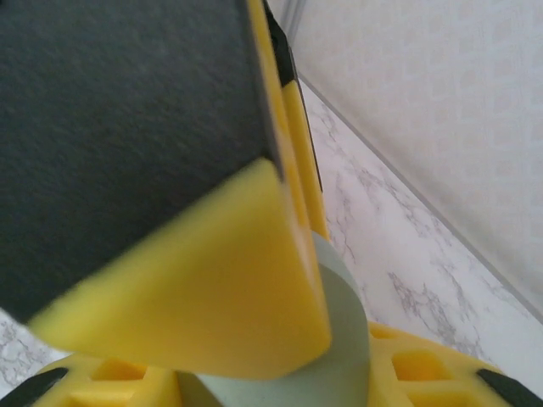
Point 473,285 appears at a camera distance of 49.8cm.
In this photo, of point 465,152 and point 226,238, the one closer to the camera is point 226,238.
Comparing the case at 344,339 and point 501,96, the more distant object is point 501,96.
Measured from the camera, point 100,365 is 6.5cm away.
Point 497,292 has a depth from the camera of 50.1cm.
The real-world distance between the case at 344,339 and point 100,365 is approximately 4.8cm.
